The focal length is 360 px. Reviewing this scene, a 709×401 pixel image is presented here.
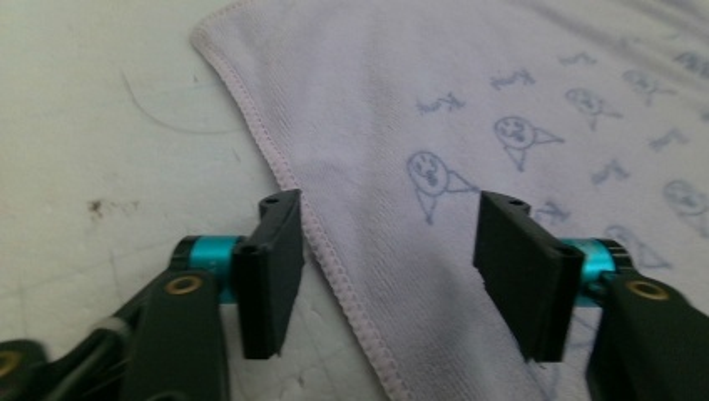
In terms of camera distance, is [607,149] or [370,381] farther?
[607,149]

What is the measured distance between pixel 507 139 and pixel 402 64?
58mm

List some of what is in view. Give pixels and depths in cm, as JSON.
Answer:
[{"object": "towel", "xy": [502, 107], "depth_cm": 16.6}]

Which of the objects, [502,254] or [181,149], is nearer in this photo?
[502,254]

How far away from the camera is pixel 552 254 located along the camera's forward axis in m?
0.067

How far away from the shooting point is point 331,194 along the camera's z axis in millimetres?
121

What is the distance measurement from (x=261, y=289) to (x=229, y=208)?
0.051 m

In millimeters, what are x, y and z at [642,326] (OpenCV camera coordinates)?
(45, 20, 56)

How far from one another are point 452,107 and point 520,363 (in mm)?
103

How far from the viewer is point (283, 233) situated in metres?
0.075

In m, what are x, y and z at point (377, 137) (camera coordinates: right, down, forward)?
(0.009, -0.024, 0.139)

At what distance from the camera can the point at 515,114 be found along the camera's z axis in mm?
165

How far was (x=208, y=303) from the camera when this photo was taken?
0.199ft

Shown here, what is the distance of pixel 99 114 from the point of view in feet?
0.390

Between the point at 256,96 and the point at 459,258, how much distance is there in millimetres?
94

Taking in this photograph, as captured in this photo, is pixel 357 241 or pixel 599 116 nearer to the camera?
pixel 357 241

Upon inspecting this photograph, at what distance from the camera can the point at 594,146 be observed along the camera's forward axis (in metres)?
0.165

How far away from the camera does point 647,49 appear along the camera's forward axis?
0.754 ft
